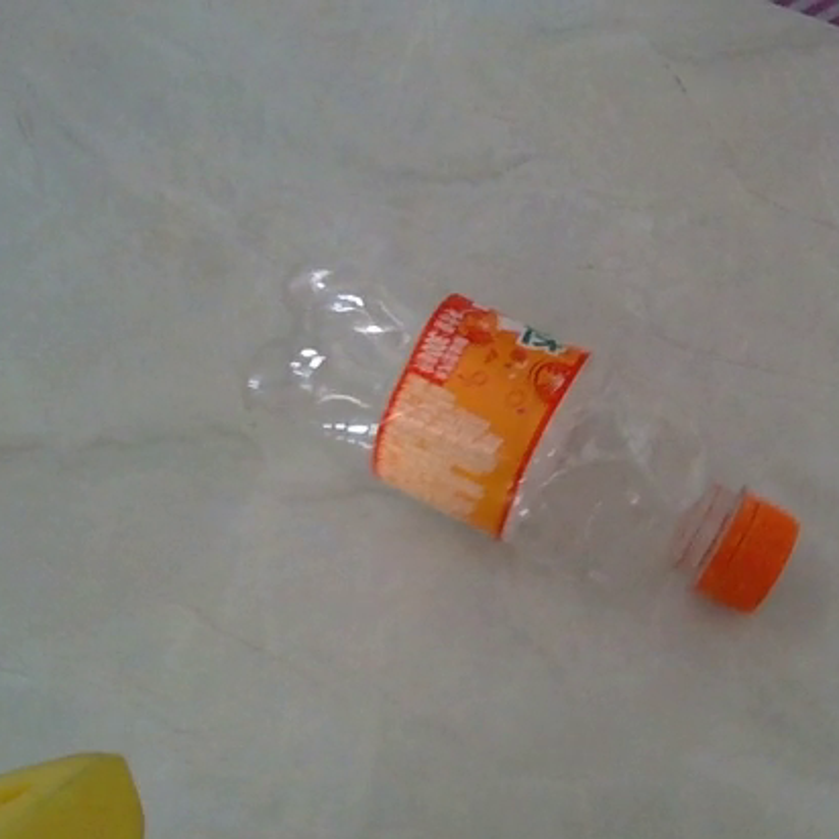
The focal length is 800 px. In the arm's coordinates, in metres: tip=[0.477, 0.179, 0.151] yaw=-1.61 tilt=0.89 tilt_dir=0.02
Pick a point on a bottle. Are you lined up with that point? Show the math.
Bottle: at (512, 459)
Where the gripper would land if it went straight down: (571, 828)
Offset right in the picture ~ -0.011 m
Offset up in the picture ~ 0.086 m
Picture right, in the arm's axes = (cos(yaw), sin(yaw)) = (cos(-1.61), sin(-1.61)) = (-0.039, -0.999)
Picture up, in the arm's axes = (-sin(yaw), cos(yaw)) = (0.999, -0.039)
Move = offset right * picture right + offset up * picture up = -0.011 * (-0.039, -0.999) + 0.086 * (0.999, -0.039) = (0.086, 0.008) m
Goal = tip + move = (0.477, 0.179) + (0.086, 0.008) = (0.563, 0.187) m
Distance to move = sqrt(0.086**2 + 0.008**2) = 0.086 m
Lined up (within 0.02 m)? 0.086 >= 0.02, so no
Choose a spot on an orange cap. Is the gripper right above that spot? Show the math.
Orange cap: at (750, 552)
Where the gripper would land if it went straight down: (571, 828)
Offset right in the picture ~ 0.049 m
Offset up in the picture ~ 0.064 m
Picture right, in the arm's axes = (cos(yaw), sin(yaw)) = (cos(-1.61), sin(-1.61)) = (-0.039, -0.999)
Picture up, in the arm's axes = (-sin(yaw), cos(yaw)) = (0.999, -0.039)
Move = offset right * picture right + offset up * picture up = 0.049 * (-0.039, -0.999) + 0.064 * (0.999, -0.039) = (0.062, -0.051) m
Goal = tip + move = (0.477, 0.179) + (0.062, -0.051) = (0.539, 0.128) m
Distance to move = sqrt(0.062**2 + (-0.051)**2) = 0.080 m
Lined up (within 0.02 m)? 0.080 >= 0.02, so no
